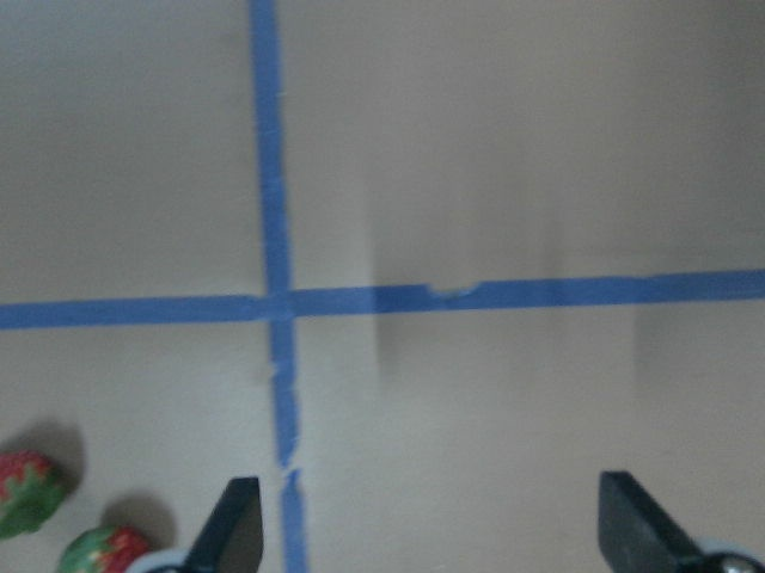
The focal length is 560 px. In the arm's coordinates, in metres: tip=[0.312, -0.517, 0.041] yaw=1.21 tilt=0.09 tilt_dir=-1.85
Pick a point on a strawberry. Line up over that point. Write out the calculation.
Strawberry: at (30, 480)
Where the gripper would land: (429, 431)
Gap right in the image ≈ -0.147 m
Gap up in the image ≈ -0.015 m
Image right, in the arm's axes = (cos(yaw), sin(yaw)) = (cos(1.21), sin(1.21)) = (0.353, 0.936)
Image up, in the arm's axes = (-sin(yaw), cos(yaw)) = (-0.936, 0.353)
Move = gap right × image right + gap up × image up = -0.147 × (0.353, 0.936) + (-0.015) × (-0.936, 0.353) = (-0.038, -0.143) m
New position = tip + move = (0.312, -0.517) + (-0.038, -0.143) = (0.274, -0.660) m
Distance to move = √((-0.038)² + (-0.143)²) = 0.148 m
Lined up to begin with (within 0.02 m)? 0.148 ≥ 0.02, so no
